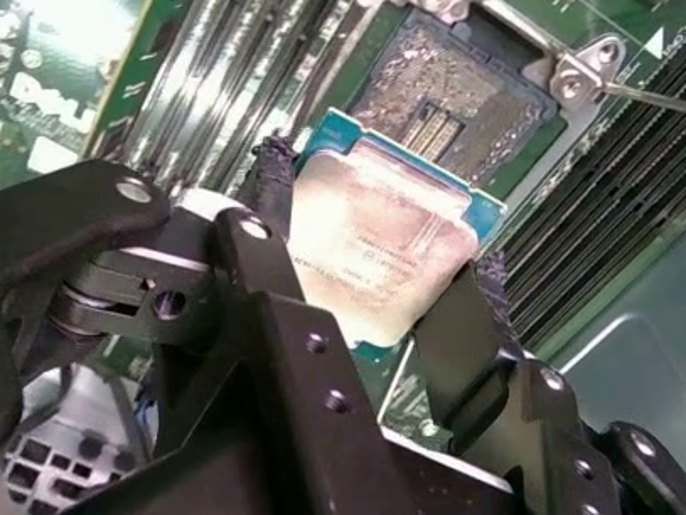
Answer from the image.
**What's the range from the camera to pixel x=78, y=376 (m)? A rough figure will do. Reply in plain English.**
Pixel x=78, y=376 appears at a camera distance of 0.27 m.

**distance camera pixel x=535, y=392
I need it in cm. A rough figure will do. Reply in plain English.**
From the viewpoint of this photo, pixel x=535, y=392 is 11 cm away.

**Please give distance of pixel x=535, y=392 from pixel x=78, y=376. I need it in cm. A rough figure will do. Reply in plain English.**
Straight-line distance, pixel x=535, y=392 to pixel x=78, y=376: 22 cm.

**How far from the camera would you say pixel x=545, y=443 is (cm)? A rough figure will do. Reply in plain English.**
Pixel x=545, y=443 appears at a camera distance of 10 cm.

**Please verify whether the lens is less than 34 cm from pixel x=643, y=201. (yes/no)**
yes

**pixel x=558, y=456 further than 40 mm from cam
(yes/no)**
yes

